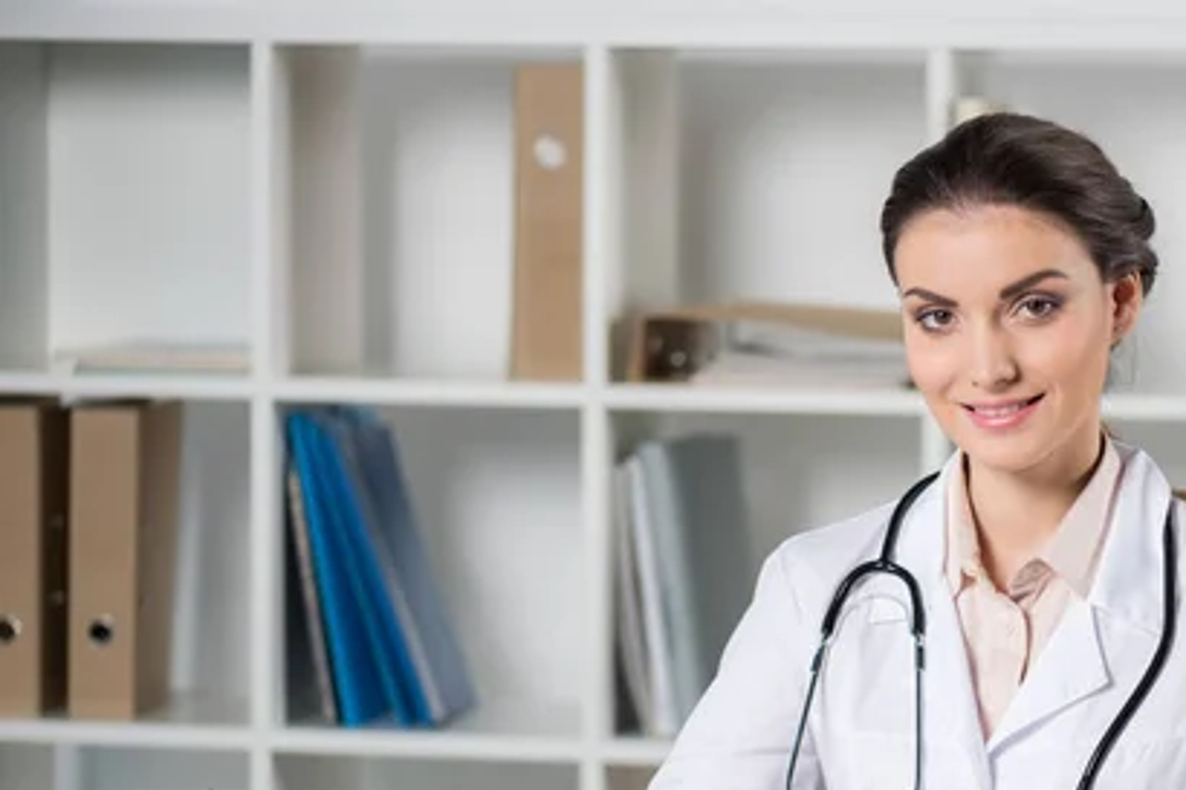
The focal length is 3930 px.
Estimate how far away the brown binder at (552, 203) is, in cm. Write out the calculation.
Opposite edges: (548, 63), (546, 381)
Actual size ≈ 30.2 cm
Size in pixels = √((548 - 546)² + (381 - 63)²) = 318 px
Depth = focal length · actual size / size in pixels = 3930 · 30.2 / 318 = 373.2 cm
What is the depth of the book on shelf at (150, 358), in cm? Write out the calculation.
Opposite edges: (52, 355), (249, 357)
Actual size ≈ 19.2 cm
Size in pixels = √((249 - 52)² + (357 - 355)²) = 197 px
Depth = focal length · actual size / size in pixels = 3930 · 19.2 / 197 = 383.0 cm
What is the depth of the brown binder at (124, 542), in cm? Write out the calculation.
Opposite edges: (126, 401), (116, 721)
Actual size ≈ 30.8 cm
Size in pixels = √((126 - 116)² + (721 - 401)²) = 320 px
Depth = focal length · actual size / size in pixels = 3930 · 30.8 / 320 = 378.3 cm
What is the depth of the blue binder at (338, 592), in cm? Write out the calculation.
Opposite edges: (303, 417), (366, 724)
Actual size ≈ 30.0 cm
Size in pixels = √((366 - 303)² + (724 - 417)²) = 313 px
Depth = focal length · actual size / size in pixels = 3930 · 30.0 / 313 = 376.7 cm
